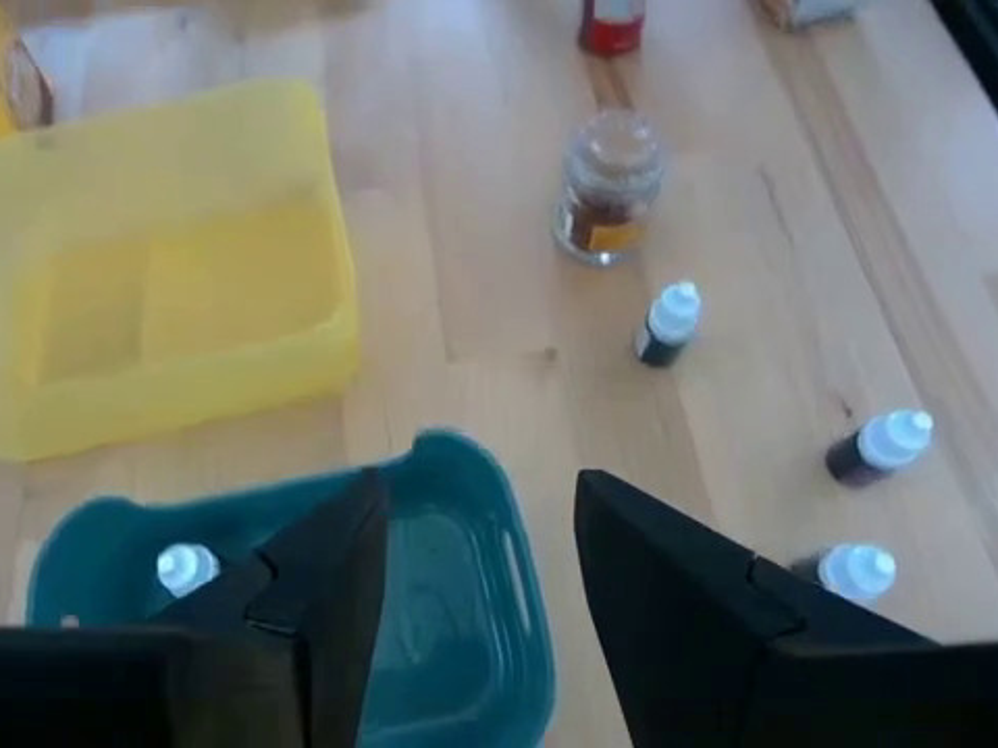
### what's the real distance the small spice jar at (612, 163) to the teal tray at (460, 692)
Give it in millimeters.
207

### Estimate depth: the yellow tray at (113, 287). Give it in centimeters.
32.7

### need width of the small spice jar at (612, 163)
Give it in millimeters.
37

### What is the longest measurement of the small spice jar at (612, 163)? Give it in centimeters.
6.7

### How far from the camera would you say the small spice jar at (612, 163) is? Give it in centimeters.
26.3

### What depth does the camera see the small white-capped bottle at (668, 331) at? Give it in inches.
10.3

